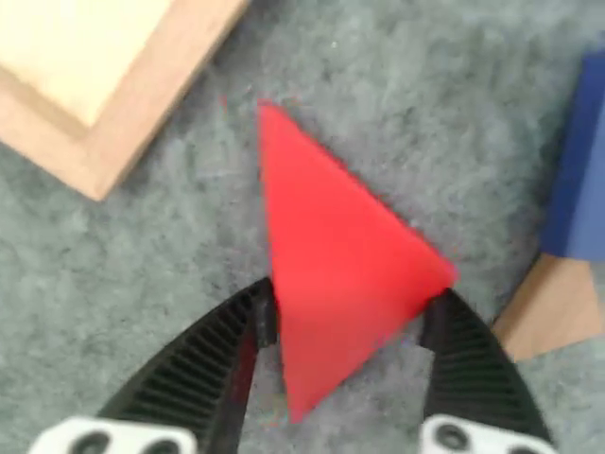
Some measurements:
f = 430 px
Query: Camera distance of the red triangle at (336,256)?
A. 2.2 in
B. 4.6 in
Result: B. 4.6 in
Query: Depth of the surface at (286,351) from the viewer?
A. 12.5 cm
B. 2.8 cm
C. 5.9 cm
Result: A. 12.5 cm
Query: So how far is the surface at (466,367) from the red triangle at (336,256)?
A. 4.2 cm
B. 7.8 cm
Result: A. 4.2 cm
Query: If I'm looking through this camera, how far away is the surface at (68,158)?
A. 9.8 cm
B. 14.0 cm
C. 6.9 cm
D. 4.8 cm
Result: A. 9.8 cm
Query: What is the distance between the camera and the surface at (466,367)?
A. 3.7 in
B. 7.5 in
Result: A. 3.7 in
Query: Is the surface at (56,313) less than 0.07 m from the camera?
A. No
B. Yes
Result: A. No
